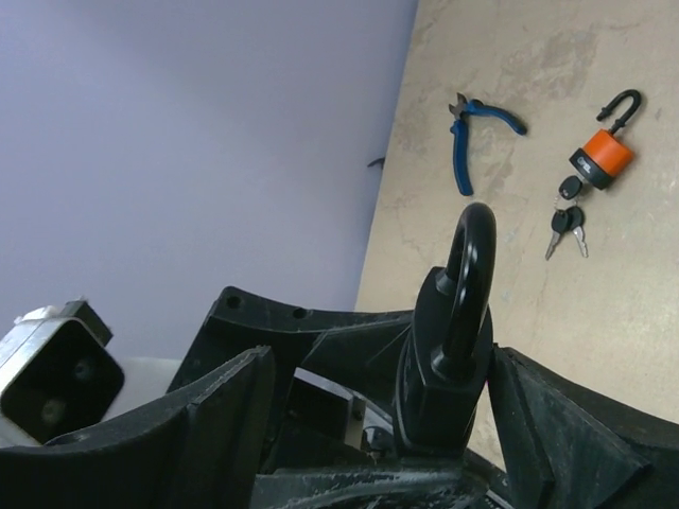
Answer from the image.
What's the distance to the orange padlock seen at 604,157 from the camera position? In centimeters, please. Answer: Maybe 40.2 cm.
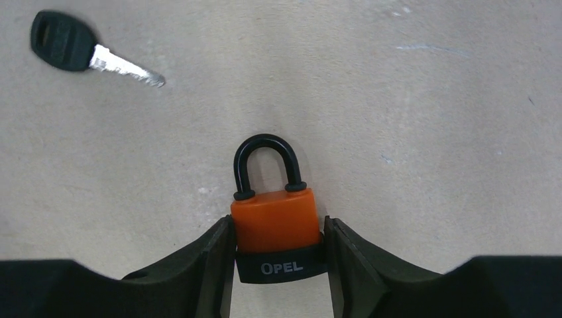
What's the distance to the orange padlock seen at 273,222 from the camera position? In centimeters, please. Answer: Maybe 13.5 cm.
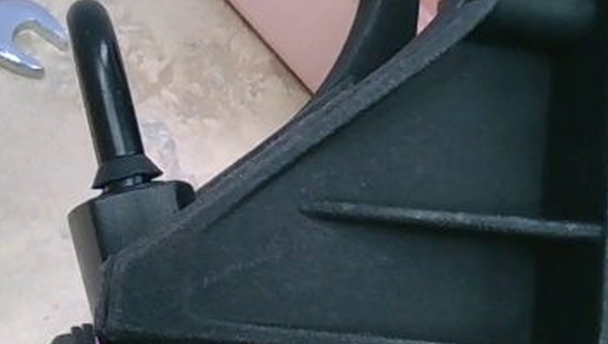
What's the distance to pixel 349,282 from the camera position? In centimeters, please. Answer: Maybe 12.5 cm.
